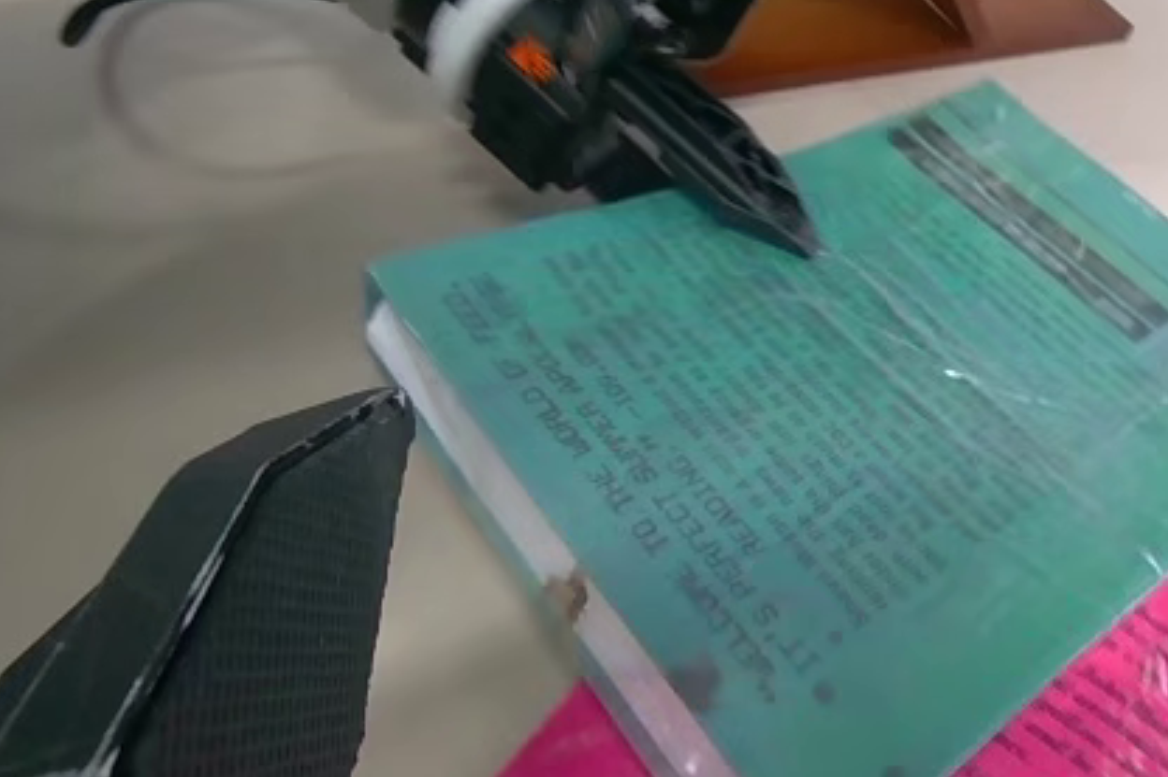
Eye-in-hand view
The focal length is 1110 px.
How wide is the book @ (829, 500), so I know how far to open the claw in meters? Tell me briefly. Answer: About 0.16 m.
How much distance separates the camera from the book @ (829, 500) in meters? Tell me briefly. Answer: That's 0.25 m.
